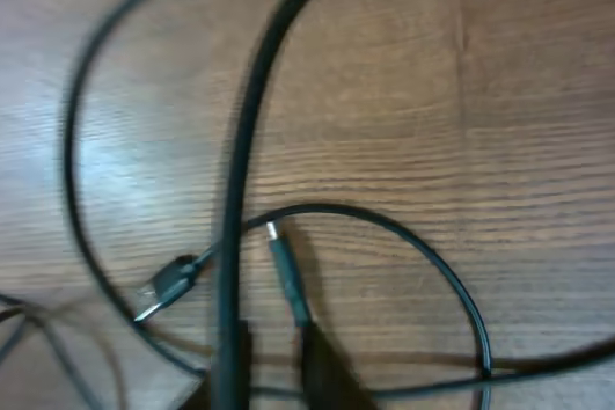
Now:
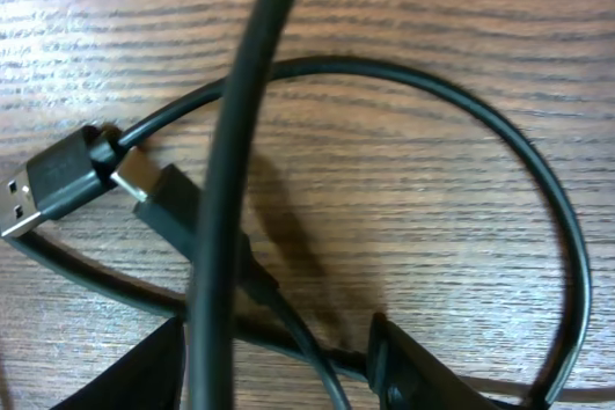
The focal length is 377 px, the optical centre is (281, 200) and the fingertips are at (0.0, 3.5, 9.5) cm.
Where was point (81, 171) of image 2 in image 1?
[177, 279]
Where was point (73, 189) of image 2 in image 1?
[174, 290]
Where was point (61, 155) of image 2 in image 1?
[167, 273]
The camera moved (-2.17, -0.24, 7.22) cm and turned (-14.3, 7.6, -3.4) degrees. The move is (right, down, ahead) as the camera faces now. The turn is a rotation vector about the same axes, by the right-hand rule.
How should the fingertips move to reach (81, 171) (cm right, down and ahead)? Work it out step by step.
Same point in image 1: (177, 279)
Lens distortion: small
Corrected for the turn = (177, 279) rotated by (14.3, -7.6, 3.4) degrees = (121, 177)
Shift in x = 121 - 81 = 40 px
Pixels from centre = 121 - 281 = -160 px
Depth = (focal length * move right - pixels from centre * move ahead) / shift = (377 * (-2.17) - (-160) * 7.22) / 40 = (-818.09 - (-1155.2)) / 40 = 337.11 / 40 = 8.4 cm
Right of the camera = (x - centre x) * depth / focal length = (81 - 281) * 8.4 / 377 = -4.5 cm
Down from the camera = (y - centre y) * depth / focal length = (171 - 200) * 8.4 / 377 = -0.6 cm
From the fingertips = (right, down, depth) - fingertips = (-4.5, -0.6, 8.4) - (0.0, 3.5, 9.5) = (-4.5, -4.1, -1.1) cm
Between the fingers? no
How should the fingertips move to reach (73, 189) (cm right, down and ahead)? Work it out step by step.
Same point in image 1: (174, 290)
Lens distortion: small
Corrected for the turn = (174, 290) rotated by (14.3, -7.6, 3.4) degrees = (118, 188)
Shift in x = 118 - 73 = 45 px
Pixels from centre = 118 - 281 = -163 px
Depth = (focal length * move right - pixels from centre * move ahead) / shift = (377 * (-2.17) - (-163) * 7.22) / 45 = (-818.09 - (-1176.86)) / 45 = 358.77 / 45 = 8.0 cm
Right of the camera = (x - centre x) * depth / focal length = (73 - 281) * 8.0 / 377 = -4.4 cm
Down from the camera = (y - centre y) * depth / focal length = (189 - 200) * 8.0 / 377 = -0.2 cm
From the fingertips = (right, down, depth) - fingertips = (-4.4, -0.2, 8.0) - (0.0, 3.5, 9.5) = (-4.4, -3.7, -1.5) cm
Between the fingers? no
